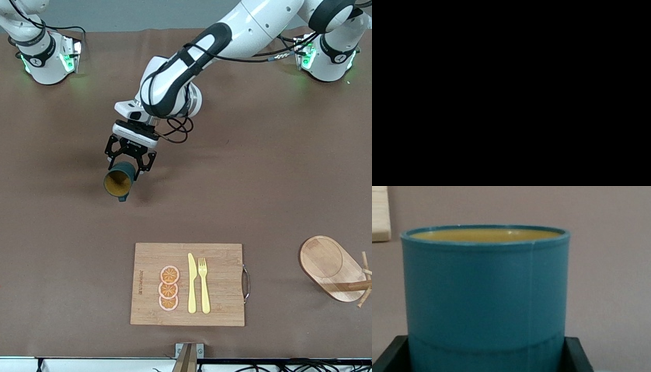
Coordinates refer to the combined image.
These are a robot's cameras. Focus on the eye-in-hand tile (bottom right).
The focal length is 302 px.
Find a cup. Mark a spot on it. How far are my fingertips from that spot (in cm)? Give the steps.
Where the fingertips would meet: at (486, 358), depth ≈ 16.4 cm
Cup: at (487, 311), depth ≈ 11.4 cm
Ahead = object depth - fingertip depth = 11.4 - 16.4 = -5.0 cm
Right of the fingertips ≈ 0.3 cm
Down from the fingertips ≈ -3.7 cm
Distance = √(ahead² + right² + down²) = √((-5.0)² + 0.3² + (-3.7)²) = 6.2 cm
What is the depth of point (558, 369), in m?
0.14
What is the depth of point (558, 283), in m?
0.13
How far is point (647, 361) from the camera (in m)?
0.31
